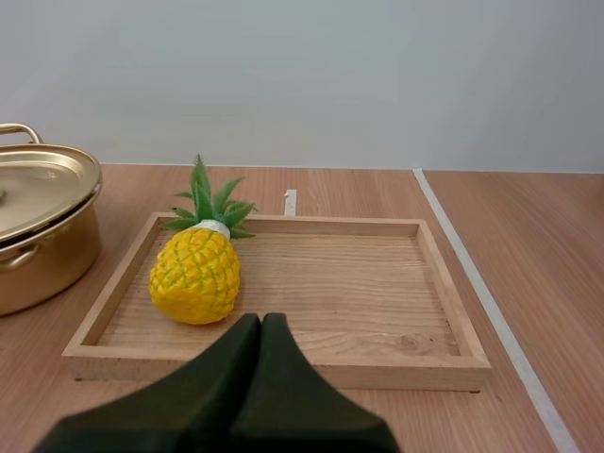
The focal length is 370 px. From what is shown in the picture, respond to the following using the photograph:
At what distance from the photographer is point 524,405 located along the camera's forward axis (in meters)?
0.23

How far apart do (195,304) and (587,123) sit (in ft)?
1.64

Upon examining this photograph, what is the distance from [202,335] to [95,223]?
0.486 ft

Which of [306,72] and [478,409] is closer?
[478,409]

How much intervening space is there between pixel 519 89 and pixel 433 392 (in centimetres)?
36.8

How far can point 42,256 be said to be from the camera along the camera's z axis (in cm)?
25.8

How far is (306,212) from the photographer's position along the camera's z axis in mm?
396

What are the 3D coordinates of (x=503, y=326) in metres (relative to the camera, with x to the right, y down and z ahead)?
(0.149, 0.073, 0.275)

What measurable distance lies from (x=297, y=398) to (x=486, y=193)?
0.44 meters

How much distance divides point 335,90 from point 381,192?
0.13 metres

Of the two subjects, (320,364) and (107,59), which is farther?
(107,59)

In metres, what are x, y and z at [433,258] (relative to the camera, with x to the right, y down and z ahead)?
(0.105, 0.023, 0.302)

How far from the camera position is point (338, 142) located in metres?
0.46

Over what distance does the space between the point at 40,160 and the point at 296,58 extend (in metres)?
0.28

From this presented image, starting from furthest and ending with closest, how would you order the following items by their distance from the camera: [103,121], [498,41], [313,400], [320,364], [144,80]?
[103,121], [144,80], [498,41], [320,364], [313,400]

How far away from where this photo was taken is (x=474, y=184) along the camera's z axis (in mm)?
454

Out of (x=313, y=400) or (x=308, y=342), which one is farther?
(x=308, y=342)

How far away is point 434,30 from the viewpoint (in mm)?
385

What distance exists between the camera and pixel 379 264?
1.039ft

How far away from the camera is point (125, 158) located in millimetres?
476

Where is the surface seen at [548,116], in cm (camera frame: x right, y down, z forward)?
(29.5, -13.8, 44.0)

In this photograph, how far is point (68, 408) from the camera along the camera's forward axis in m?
0.22

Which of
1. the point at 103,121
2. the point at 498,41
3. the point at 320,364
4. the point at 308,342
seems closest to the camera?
the point at 320,364
